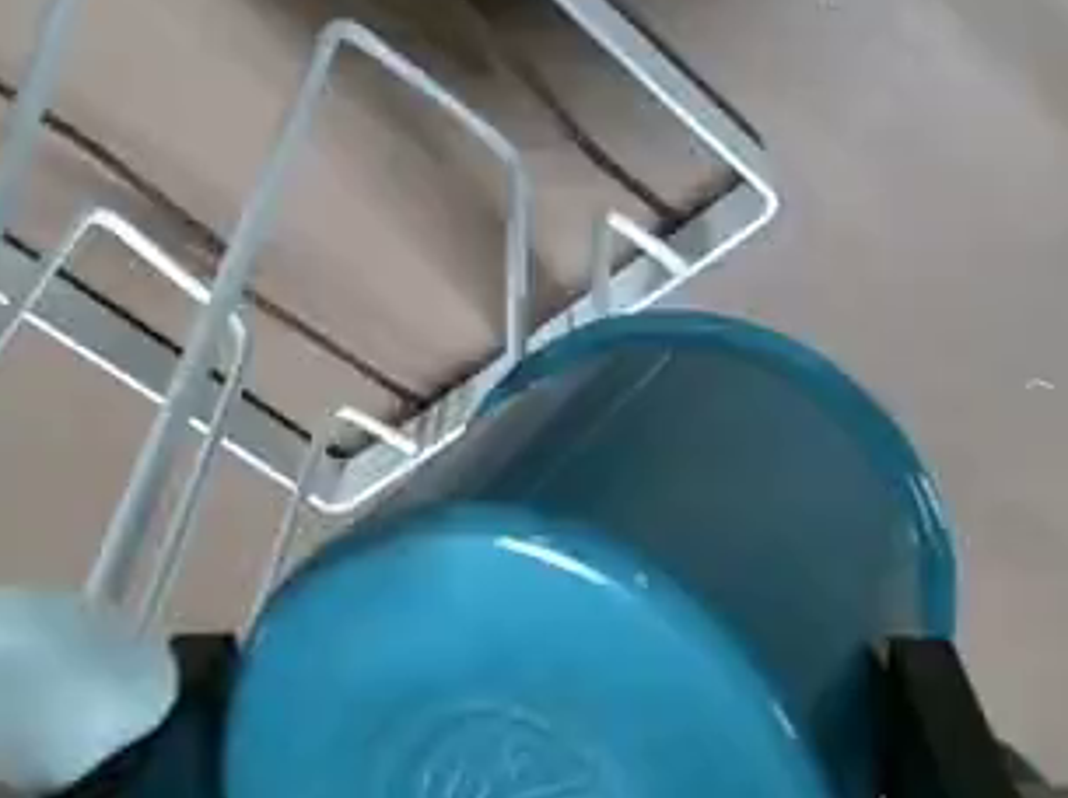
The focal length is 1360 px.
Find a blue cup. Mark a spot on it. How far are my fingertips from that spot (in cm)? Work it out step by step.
Where the fingertips would meet: pixel (567, 680), depth ≈ 15.6 cm
Blue cup: pixel (551, 778), depth ≈ 12.8 cm
Ahead = object depth − fingertip depth = 12.8 − 15.6 = -2.8 cm
Right of the fingertips ≈ 0.0 cm
Down from the fingertips ≈ 0.0 cm
Straight-line distance = √(ahead² + right² + down²) = √((-2.8)² + 0.0² + 0.0²) = 2.8 cm
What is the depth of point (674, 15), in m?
0.25
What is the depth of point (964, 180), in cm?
27.7
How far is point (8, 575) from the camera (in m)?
0.34
